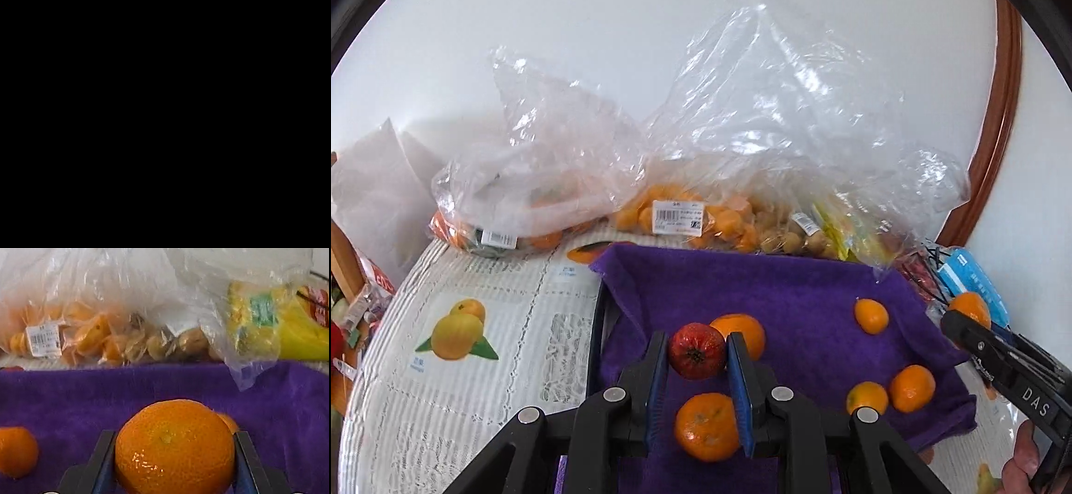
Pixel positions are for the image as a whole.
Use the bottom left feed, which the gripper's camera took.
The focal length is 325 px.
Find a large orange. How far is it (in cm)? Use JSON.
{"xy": [174, 456], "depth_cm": 9.8}
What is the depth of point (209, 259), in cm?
25.4
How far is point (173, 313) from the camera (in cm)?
33.8
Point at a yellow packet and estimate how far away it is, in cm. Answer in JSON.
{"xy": [274, 315], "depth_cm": 30.4}
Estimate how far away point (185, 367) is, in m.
0.274
